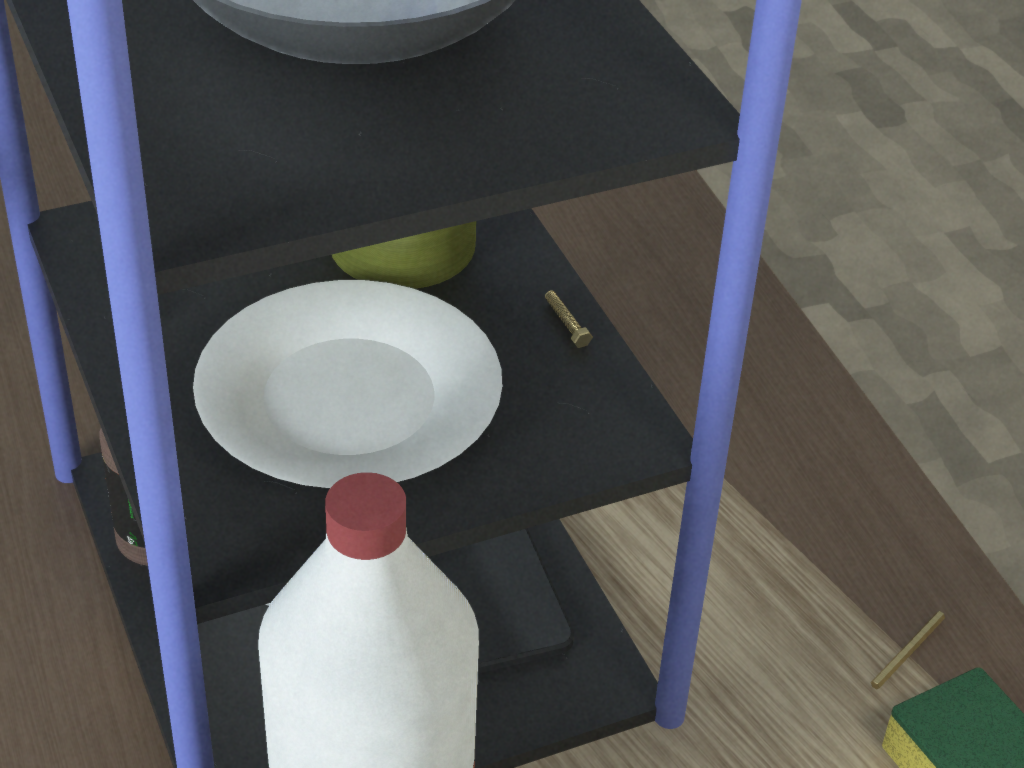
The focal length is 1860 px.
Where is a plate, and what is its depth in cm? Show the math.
Pixel: (347, 382)
Endpoints: (194, 396), (500, 369)
Size in the image = √((500 − 194)² + (396 − 369)²) = 307 px
Real size ≈ 14.6 cm
Depth = focal length × real size / size in the image = 1860 × 14.6 / 307 = 88.5 cm
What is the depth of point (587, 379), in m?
0.913
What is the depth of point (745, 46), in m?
2.728
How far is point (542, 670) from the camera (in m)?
1.014
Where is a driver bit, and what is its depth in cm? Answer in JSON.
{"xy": [907, 650], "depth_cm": 104.1}
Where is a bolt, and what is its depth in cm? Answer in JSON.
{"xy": [570, 322], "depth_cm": 93.3}
